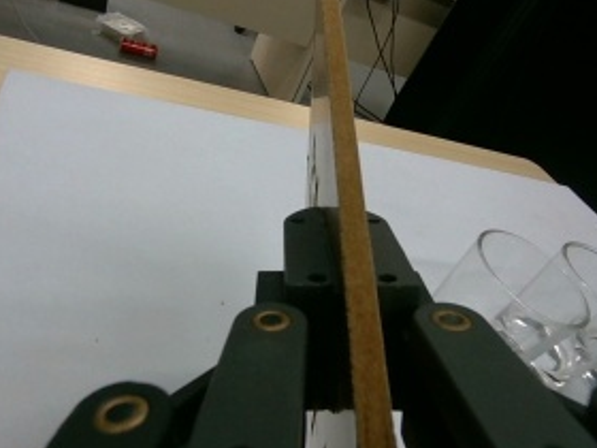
[INFO] depth reading for pixel (295, 77): 1.88 m
[INFO] pixel (508, 33)/pixel (412, 22) closer to camera: pixel (508, 33)
[INFO] camera range to pixel (583, 182): 1.36 m
